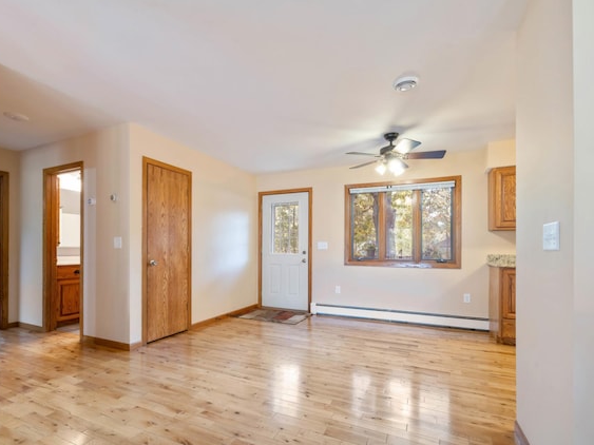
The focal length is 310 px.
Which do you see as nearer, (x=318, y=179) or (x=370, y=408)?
(x=370, y=408)

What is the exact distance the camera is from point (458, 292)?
4.17m

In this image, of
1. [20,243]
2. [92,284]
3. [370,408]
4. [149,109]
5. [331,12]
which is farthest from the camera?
[20,243]

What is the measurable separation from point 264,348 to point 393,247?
2.39 m

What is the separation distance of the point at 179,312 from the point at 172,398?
1.67 metres

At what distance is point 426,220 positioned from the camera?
442 cm

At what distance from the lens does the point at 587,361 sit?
1139 mm

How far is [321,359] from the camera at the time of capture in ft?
9.92

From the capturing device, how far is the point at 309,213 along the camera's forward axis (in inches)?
200

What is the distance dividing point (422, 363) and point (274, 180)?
140 inches

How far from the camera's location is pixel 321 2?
1.63m

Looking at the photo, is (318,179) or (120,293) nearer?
(120,293)

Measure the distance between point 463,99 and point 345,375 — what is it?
2556 millimetres

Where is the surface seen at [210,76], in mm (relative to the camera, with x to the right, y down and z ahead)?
(-662, -1115, 2335)

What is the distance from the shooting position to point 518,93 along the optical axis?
187 cm

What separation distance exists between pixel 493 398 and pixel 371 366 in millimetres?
937

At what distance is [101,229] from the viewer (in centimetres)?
341

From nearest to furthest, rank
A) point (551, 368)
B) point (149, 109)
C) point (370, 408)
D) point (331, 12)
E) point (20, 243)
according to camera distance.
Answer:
point (551, 368) < point (331, 12) < point (370, 408) < point (149, 109) < point (20, 243)

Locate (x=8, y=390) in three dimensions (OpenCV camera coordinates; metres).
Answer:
(-2.21, 1.29, 2.31)

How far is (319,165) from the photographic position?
4.81 m

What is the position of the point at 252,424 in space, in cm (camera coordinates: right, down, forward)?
(-28, 127, 192)

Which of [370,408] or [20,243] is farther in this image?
[20,243]

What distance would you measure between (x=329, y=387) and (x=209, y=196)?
299 cm
